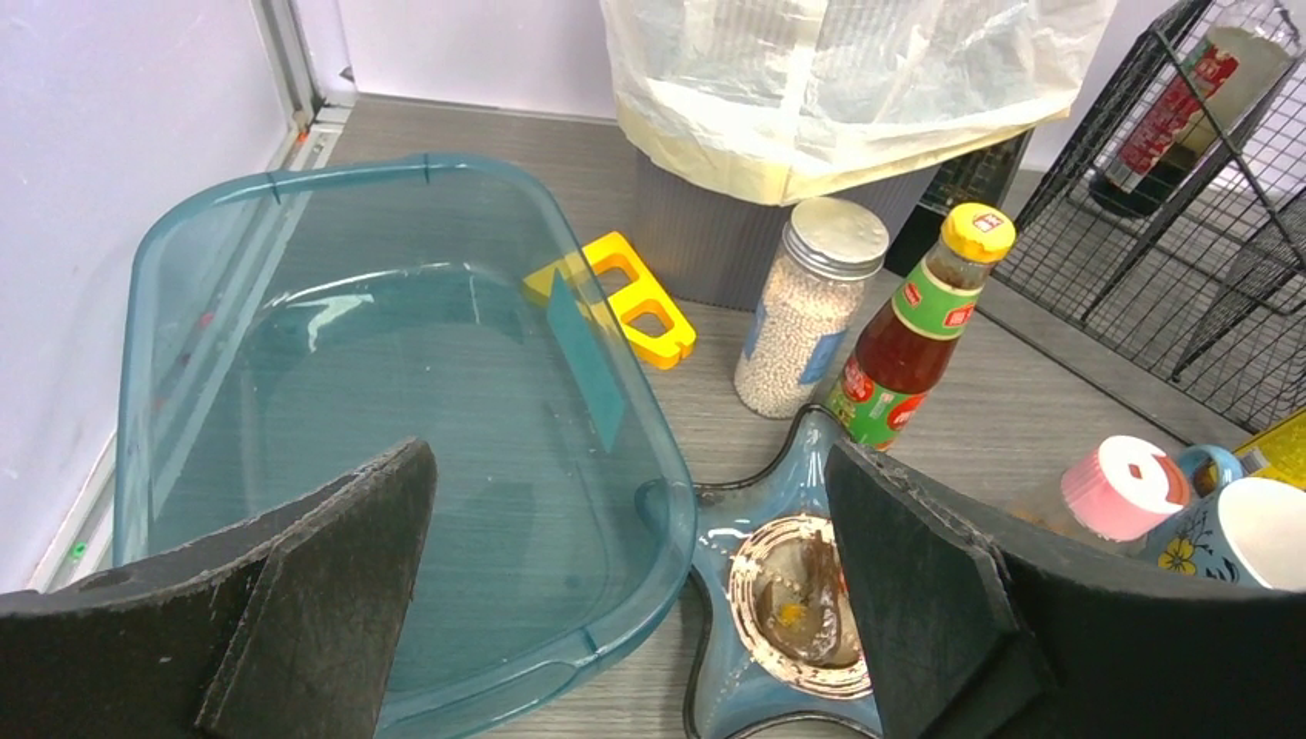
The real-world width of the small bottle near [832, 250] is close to 2.1 inches.
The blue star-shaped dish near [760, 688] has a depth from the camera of 13.5 inches.
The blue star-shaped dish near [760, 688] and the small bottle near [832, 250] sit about 9.2 inches from each other.
